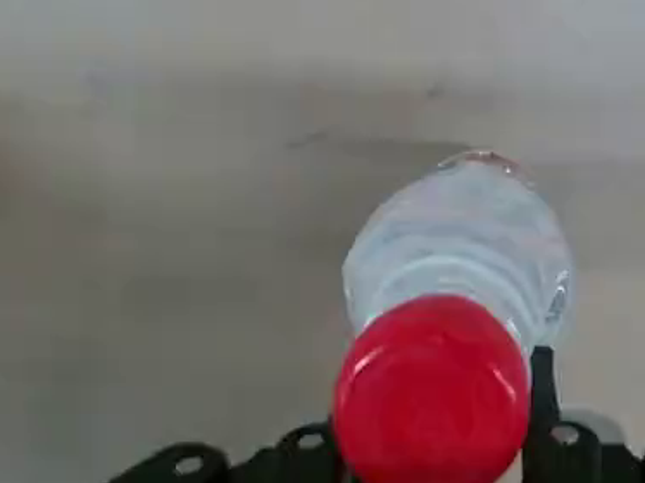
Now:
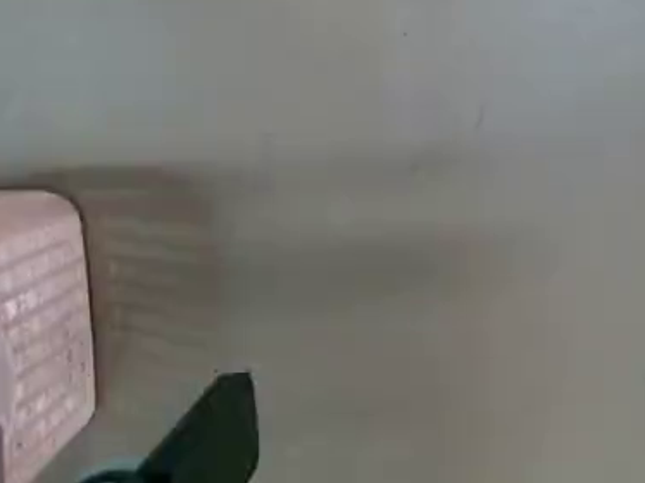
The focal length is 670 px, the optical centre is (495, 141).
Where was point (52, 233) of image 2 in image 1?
out of view
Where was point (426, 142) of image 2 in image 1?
[352, 118]
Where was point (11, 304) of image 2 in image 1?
out of view
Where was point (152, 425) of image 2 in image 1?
out of view
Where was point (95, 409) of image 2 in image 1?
out of view
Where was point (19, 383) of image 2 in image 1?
out of view
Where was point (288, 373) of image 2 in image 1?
[100, 429]
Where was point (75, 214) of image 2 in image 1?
out of view
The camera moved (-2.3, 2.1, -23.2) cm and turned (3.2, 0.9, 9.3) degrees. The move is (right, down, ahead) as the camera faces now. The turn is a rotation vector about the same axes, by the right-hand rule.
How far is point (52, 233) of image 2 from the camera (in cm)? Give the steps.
Match in image 1: out of view, so can't triangulate
Depth ≈ 55.1 cm
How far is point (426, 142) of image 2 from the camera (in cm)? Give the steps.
Match in image 1: (352, 118)
Lens distortion: small
Corrected for the turn = (352, 118) rotated by (-3.2, -0.9, -9.3) degrees = (342, 180)
Parallax in x = 342 - 426 = -84 px
Pixels from centre = 342 - 495 = -153 px
Depth = (focal length · move right - pixels from centre · move ahead) / parallax = (670 · (-2.3) - (-153) · (-23.2)) / (-84) = (-1541 - 3549.6) / (-84) = -5090.6 / (-84) = 60.6 cm
